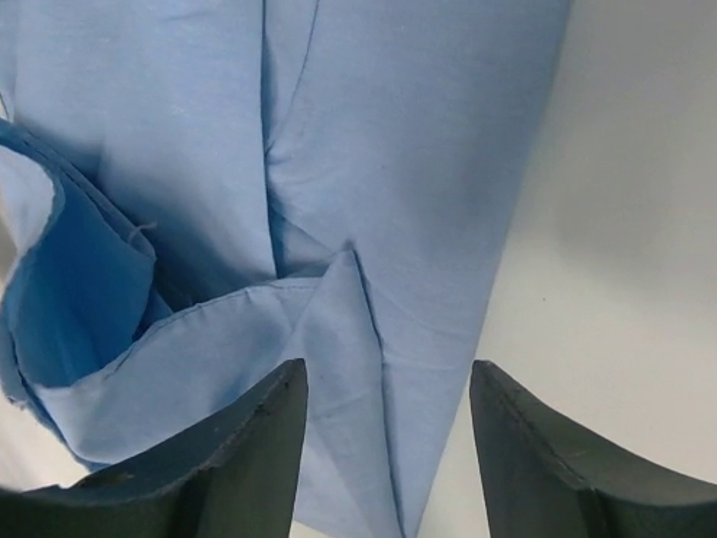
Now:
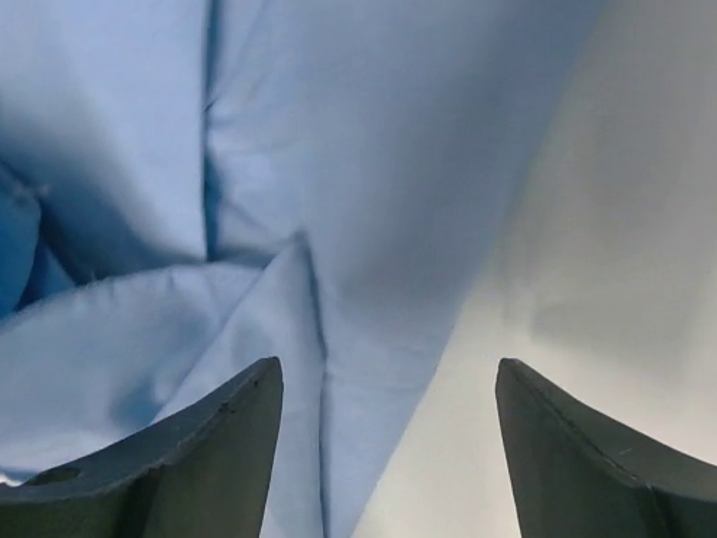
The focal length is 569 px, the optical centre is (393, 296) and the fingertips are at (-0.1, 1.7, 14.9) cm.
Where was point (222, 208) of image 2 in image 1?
[286, 230]
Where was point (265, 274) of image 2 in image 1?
[323, 282]
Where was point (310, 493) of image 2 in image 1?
[382, 473]
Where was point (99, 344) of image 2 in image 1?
[196, 358]
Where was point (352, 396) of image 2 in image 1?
[407, 380]
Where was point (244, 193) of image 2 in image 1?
[302, 216]
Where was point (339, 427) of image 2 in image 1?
[400, 409]
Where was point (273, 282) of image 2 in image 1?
[330, 287]
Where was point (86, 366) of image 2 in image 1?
[188, 377]
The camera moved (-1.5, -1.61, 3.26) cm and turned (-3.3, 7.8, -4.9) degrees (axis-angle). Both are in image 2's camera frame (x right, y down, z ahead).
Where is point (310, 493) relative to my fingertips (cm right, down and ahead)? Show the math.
Same point in image 1: (382, 473)
Lens distortion: small
Without the rotation = (382, 473) rotated by (3.3, -7.8, 4.9) degrees = (291, 435)
Parallax in y = 435 - 493 = -58 px
Pixels from centre = 435 - 296 = 139 px
Depth = (focal length · move down - pixels from centre · move ahead) / parallax = (569 · (-1.61) - 139 · 3.26) / (-58) = (-916.09 - 453.14) / (-58) = -1369.23 / (-58) = 23.6 cm
Right of the camera = (x - centre x) · depth / focal length = (310 - 393) · 23.6 / 569 = -3.4 cm
Down from the camera = (y - centre y) · depth / focal length = (493 - 296) · 23.6 / 569 = 8.2 cm
From the fingertips = (right, down, depth) - fingertips = (-3.4, 8.2, 23.6) - (-0.1, 1.7, 14.9) = (-3.3, 6.5, 8.7) cm
Would the fingertips close on that exact spot? no
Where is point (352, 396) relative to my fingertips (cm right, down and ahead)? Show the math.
Same point in image 1: (407, 380)
Lens distortion: small
Without the rotation = (407, 380) rotated by (3.3, -7.8, 4.9) degrees = (324, 345)
Parallax in y = 345 - 396 = -51 px
Pixels from centre = 345 - 296 = 49 px
Depth = (focal length · move down - pixels from centre · move ahead) / parallax = (569 · (-1.61) - 49 · 3.26) / (-51) = (-916.09 - 159.74) / (-51) = -1075.83 / (-51) = 21.1 cm
Right of the camera = (x - centre x) · depth / focal length = (352 - 393) · 21.1 / 569 = -1.5 cm
Down from the camera = (y - centre y) · depth / focal length = (396 - 296) · 21.1 / 569 = 3.7 cm
From the fingertips = (right, down, depth) - fingertips = (-1.5, 3.7, 21.1) - (-0.1, 1.7, 14.9) = (-1.4, 2.0, 6.2) cm
Would the fingertips close on that exact spot? no
